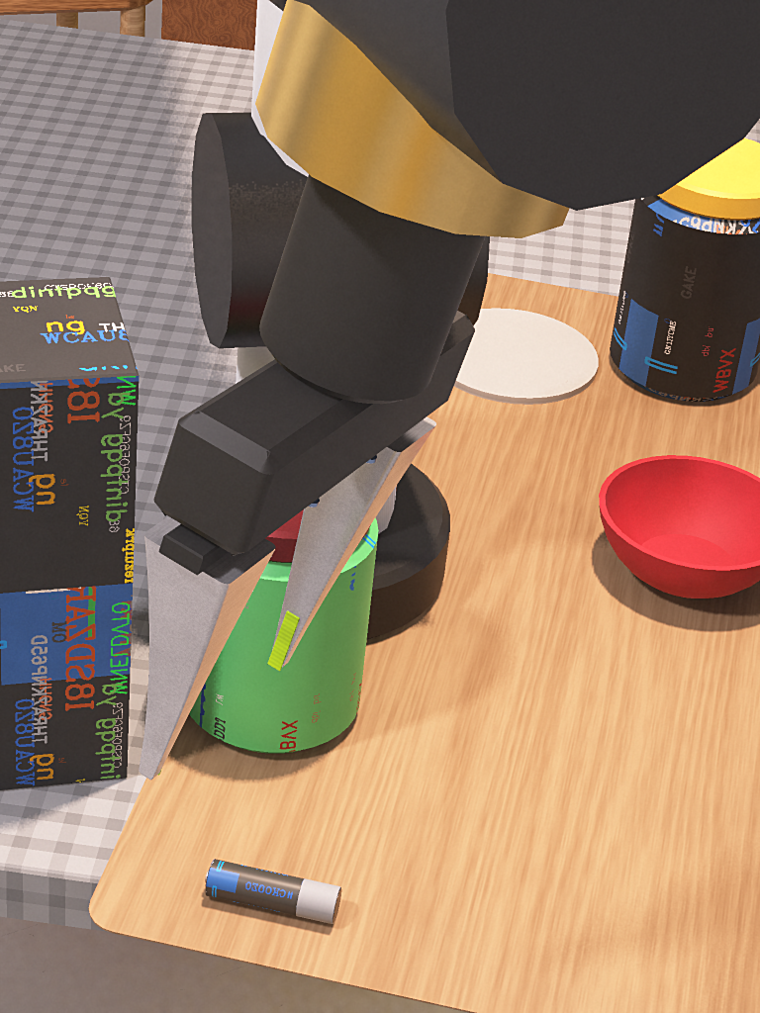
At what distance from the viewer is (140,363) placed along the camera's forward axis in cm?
114.8

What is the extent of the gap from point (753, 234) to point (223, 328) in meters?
0.34

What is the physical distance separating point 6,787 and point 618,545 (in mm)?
302

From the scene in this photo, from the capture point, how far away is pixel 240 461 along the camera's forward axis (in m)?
0.54

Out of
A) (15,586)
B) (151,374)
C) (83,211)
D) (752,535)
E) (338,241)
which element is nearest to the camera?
(338,241)

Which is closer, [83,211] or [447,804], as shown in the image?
[447,804]

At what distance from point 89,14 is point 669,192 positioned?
2.55m

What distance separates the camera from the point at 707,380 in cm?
115.0

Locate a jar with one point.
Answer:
(694, 283)

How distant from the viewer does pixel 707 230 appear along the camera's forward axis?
3.611 feet

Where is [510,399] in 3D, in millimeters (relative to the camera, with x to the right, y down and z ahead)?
(68, -56, 1145)

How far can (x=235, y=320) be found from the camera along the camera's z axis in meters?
0.88

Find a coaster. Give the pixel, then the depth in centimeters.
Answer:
(525, 359), 117.7 centimeters

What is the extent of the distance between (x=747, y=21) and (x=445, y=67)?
80mm

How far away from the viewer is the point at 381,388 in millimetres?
565

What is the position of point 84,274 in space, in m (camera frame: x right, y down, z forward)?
(-0.164, -0.129, 1.220)

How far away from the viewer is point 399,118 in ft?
1.66

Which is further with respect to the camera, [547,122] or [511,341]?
[511,341]

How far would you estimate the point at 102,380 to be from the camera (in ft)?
2.54
